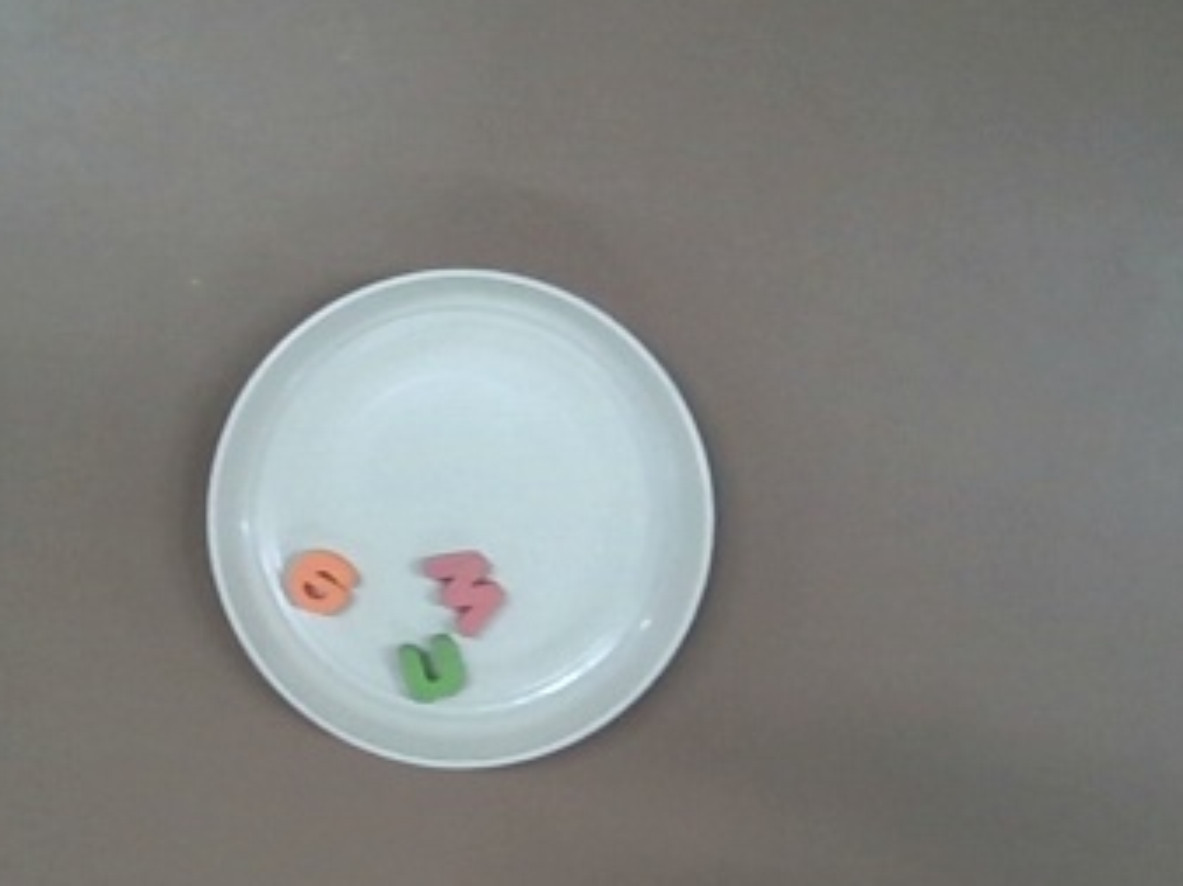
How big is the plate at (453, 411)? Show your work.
Physical size ≈ 19.9 cm
Edges: (208, 518), (712, 518)
Size in pixels = 712 - 208 = 504 px
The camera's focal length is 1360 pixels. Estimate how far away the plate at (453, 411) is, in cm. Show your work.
Distance = focal length * physical size / size in pixels = 1360 * 19.9 / 504 = 53.7 cm
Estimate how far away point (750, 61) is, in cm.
53.2
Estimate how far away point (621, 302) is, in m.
0.55
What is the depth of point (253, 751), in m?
0.57
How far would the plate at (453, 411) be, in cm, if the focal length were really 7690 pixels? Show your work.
Distance = focal length * physical size / size in pixels = 7690 * 19.9 / 504 = 303.6 cm
